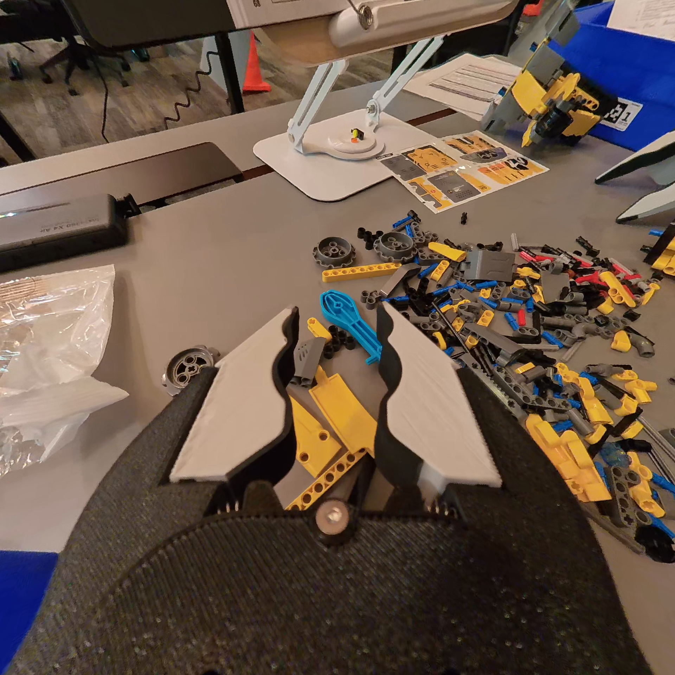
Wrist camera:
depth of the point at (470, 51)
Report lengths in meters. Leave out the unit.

1.65

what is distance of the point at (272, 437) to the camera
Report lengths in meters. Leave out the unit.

0.07

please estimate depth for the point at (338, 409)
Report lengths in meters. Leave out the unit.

0.18

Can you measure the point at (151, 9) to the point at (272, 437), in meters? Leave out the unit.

0.22

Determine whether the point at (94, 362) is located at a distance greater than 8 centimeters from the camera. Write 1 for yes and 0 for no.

1

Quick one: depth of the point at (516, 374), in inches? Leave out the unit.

8

